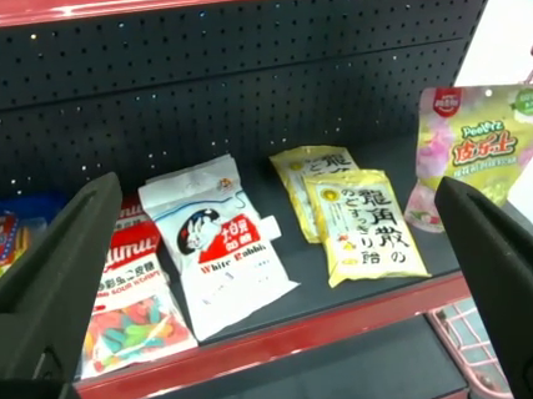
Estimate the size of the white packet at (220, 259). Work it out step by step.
True size: about 21.5 cm
Edges: (177, 174), (248, 314)
Apparent size = sqrt((248 - 177)^2 + (314 - 174)^2) = 157 px
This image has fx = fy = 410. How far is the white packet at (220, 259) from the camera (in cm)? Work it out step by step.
Distance = focal length * true size / apparent size = 410 * 21.5 / 157 = 56.1 cm
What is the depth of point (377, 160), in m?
0.699
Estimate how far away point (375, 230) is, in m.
0.561
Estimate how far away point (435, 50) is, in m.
0.645
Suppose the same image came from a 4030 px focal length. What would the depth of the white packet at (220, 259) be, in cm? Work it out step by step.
Distance = focal length * true size / apparent size = 4030 * 21.5 / 157 = 551.9 cm
